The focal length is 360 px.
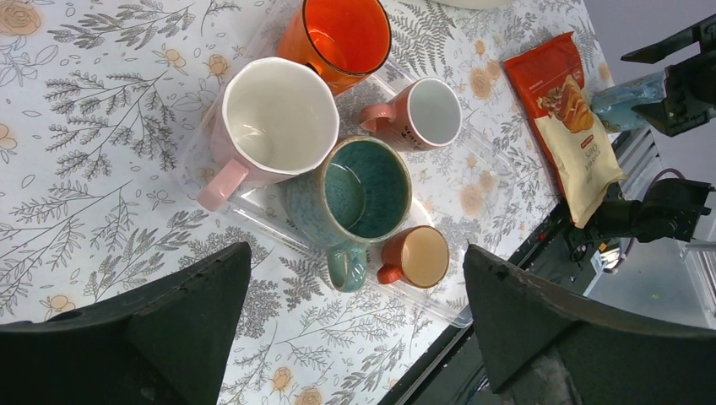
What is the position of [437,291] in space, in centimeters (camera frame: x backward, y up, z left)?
(-45.2, -10.6, -9.7)

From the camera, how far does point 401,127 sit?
34.7 cm

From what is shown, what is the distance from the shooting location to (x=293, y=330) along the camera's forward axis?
35.7cm

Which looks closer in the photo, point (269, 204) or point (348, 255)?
point (348, 255)

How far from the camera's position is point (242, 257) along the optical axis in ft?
0.456

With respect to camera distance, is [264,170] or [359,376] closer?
[264,170]

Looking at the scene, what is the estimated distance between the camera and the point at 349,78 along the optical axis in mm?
316

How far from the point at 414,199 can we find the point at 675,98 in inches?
14.69

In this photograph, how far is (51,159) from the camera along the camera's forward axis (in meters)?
0.273

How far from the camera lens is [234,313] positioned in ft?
0.426

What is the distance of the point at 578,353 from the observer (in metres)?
0.070

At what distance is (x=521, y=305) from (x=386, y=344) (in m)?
0.340

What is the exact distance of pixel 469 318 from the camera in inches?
18.44

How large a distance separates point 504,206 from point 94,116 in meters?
0.492

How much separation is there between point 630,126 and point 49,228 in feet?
2.729

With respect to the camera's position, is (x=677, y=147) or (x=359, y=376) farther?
(x=677, y=147)

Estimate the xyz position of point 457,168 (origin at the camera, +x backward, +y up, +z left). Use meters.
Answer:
(-0.486, 0.051, -0.130)

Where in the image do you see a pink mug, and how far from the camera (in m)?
(274, 126), 0.333 m
